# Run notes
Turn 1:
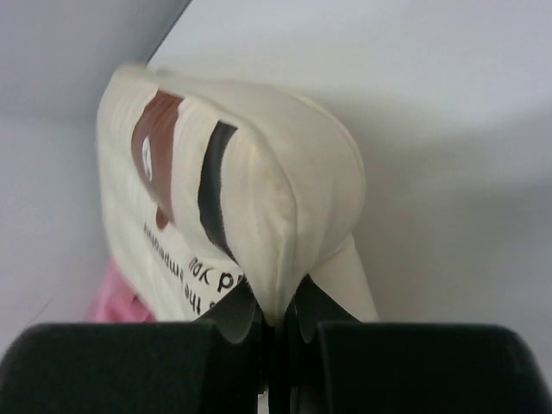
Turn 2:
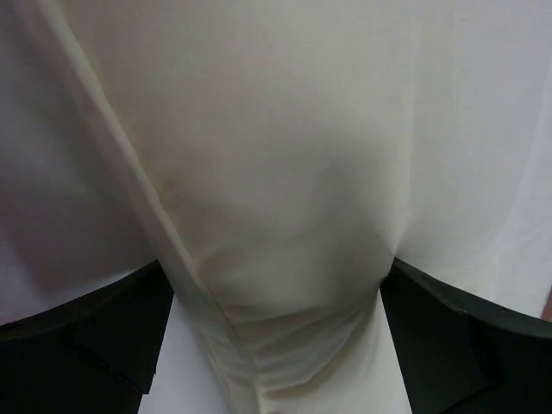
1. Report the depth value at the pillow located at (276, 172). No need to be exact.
The depth is 12 centimeters.
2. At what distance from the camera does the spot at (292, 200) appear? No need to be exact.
12 centimeters.
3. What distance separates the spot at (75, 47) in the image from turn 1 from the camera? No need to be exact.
Its depth is about 54 centimeters.
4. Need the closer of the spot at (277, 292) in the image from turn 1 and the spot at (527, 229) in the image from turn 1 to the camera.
The spot at (277, 292) in the image from turn 1 is closest.
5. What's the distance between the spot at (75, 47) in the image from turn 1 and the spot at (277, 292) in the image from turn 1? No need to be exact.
Roughly 62 centimeters.
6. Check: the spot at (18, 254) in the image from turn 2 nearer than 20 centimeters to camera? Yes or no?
yes
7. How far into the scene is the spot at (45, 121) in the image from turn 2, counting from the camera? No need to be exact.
Maybe 10 centimeters.
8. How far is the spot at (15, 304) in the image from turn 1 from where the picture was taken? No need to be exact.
72 centimeters or so.
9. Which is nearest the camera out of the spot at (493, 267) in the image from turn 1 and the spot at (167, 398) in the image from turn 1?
The spot at (167, 398) in the image from turn 1 is nearer the lens.
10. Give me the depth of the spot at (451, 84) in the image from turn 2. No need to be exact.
Roughly 13 centimeters from the viewpoint.
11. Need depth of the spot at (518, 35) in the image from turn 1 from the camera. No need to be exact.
I'd say 16 centimeters.
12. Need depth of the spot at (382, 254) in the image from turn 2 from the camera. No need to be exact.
14 centimeters or so.
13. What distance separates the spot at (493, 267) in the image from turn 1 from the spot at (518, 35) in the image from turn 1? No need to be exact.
The distance is about 12 centimeters.
